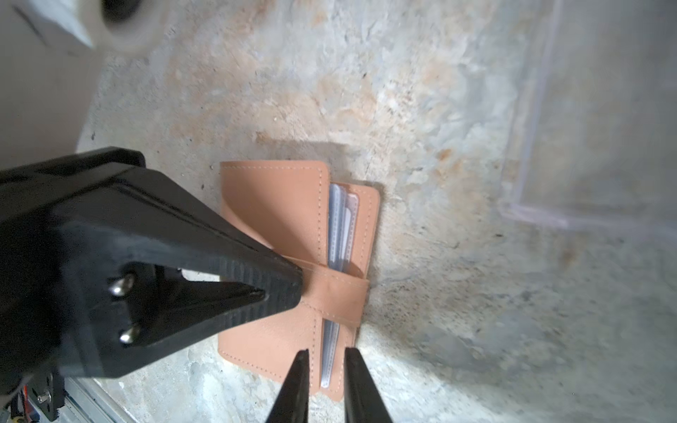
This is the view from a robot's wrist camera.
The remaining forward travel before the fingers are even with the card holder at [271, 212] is 5.4 centimeters.
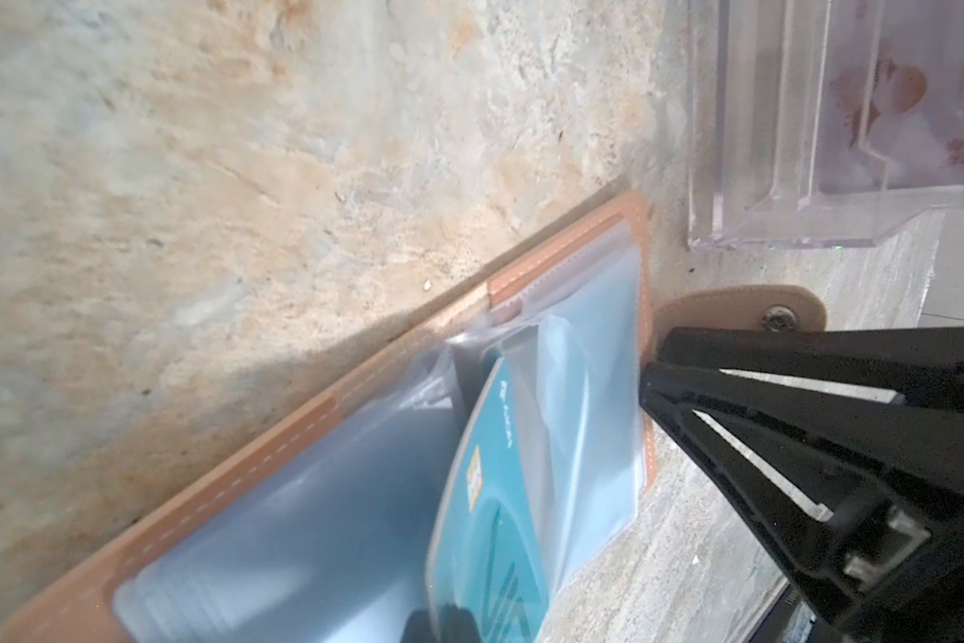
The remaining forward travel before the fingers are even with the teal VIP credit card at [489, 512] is 2.1 centimeters.
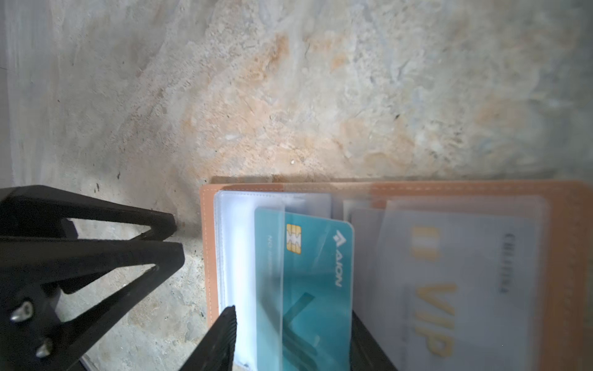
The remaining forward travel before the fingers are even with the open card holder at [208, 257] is 5.0 centimeters.
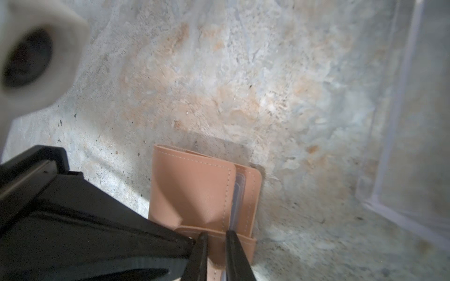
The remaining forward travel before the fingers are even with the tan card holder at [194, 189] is 3.1 centimeters.
